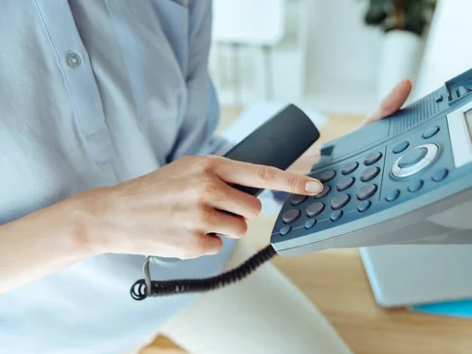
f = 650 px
Question: At what distance from the camera does the telephone keypad located at x=371, y=183 appear? Roughly is fine. Say it as you would aloud.
Answer: Forty-five centimetres

Question: What's the camera's distance to the landline telephone? Roughly is fine. Say it as you would aloud.
Answer: Forty-four centimetres

Question: Which is the more faraway one, point x=462, y=194 or point x=183, y=100?
Answer: Point x=183, y=100

Question: Is it point x=430, y=199 or point x=54, y=21 that's farther from the camera?
Answer: Point x=54, y=21

Question: Distance of the landline telephone located at x=400, y=175 relative to point x=462, y=194? Roughly is fine. Say it as you would aloud.
Answer: Six centimetres

